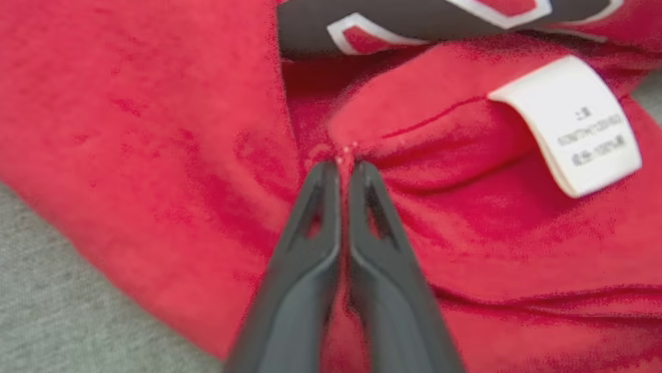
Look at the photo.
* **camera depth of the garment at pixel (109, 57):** 4.2 in
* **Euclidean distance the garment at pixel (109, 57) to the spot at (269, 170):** 1.8 in
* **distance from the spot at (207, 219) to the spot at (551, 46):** 3.6 in
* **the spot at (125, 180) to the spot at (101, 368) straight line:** 1.4 in
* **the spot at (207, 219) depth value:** 4.0 in
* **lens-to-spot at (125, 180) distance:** 4.0 in
